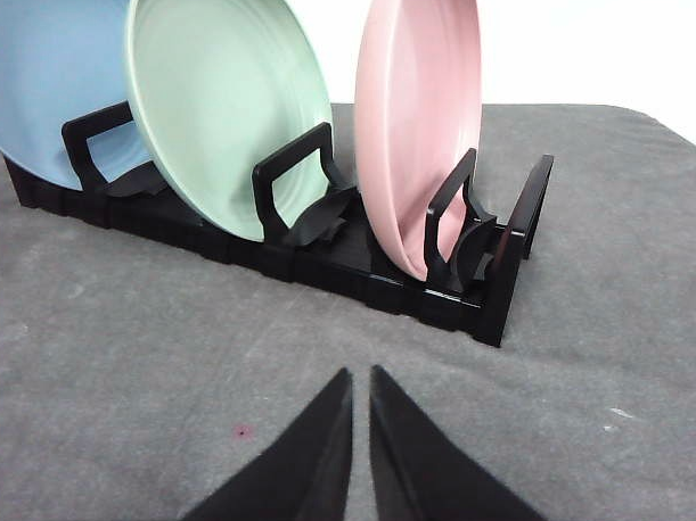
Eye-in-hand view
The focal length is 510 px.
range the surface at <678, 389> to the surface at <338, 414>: 0.266 meters
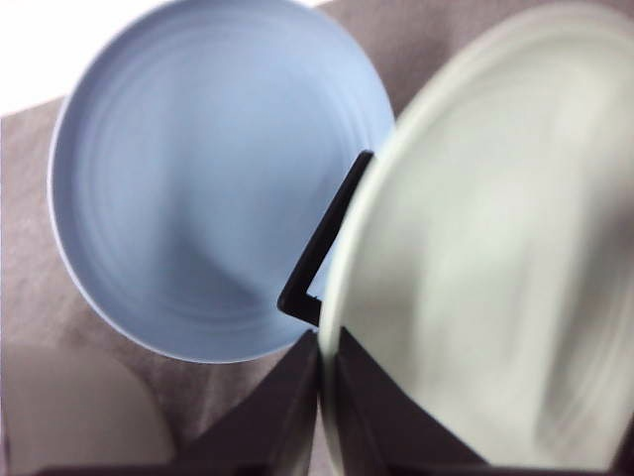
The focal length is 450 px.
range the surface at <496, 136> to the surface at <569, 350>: 0.091 meters
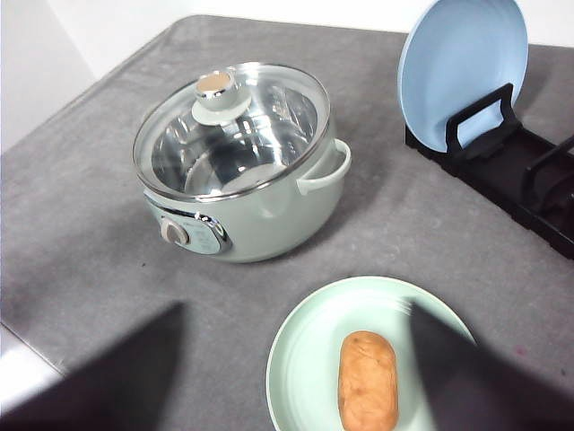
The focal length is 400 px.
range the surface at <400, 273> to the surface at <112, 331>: 0.350 meters
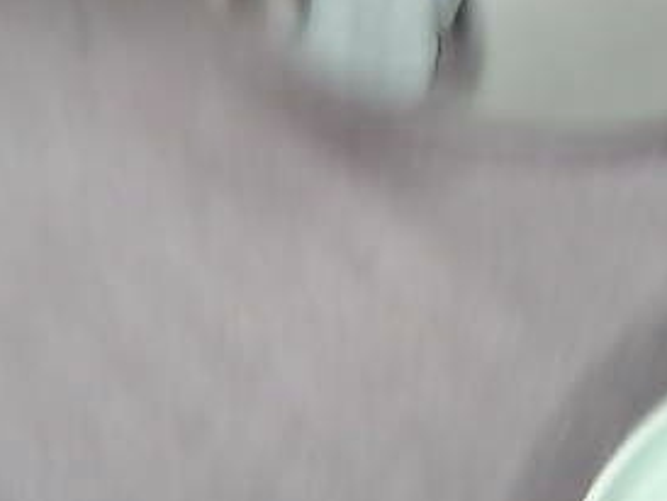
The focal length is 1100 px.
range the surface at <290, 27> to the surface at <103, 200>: 0.115 meters
